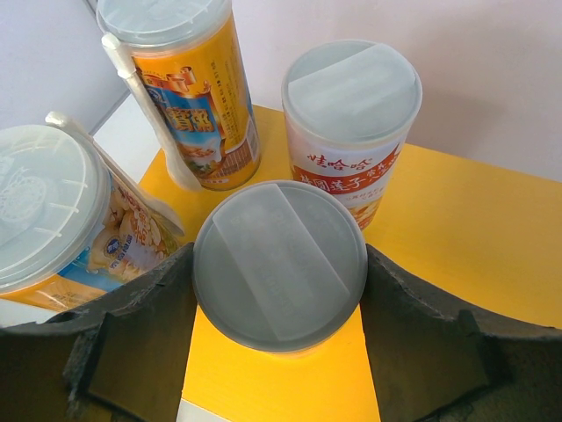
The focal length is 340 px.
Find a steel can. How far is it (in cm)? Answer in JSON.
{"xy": [352, 92], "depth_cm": 16.0}
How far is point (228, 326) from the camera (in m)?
0.120
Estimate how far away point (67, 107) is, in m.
0.756
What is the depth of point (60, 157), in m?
0.126
